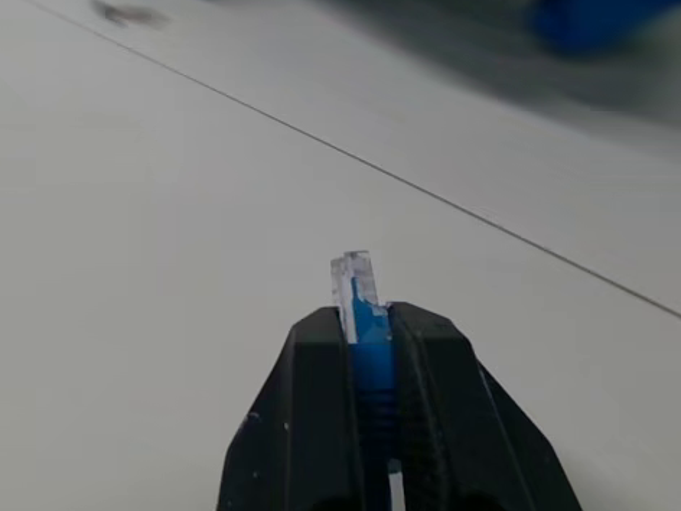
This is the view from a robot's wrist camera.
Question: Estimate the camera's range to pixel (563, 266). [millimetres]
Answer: 187 millimetres.

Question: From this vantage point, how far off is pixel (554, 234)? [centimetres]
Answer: 19.6 centimetres.

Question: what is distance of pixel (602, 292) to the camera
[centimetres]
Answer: 18.2 centimetres.

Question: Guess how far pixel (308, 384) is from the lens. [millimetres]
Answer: 69 millimetres.

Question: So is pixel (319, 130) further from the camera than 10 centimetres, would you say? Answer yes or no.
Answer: Yes.

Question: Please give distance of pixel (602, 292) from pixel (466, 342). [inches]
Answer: 4.9 inches.

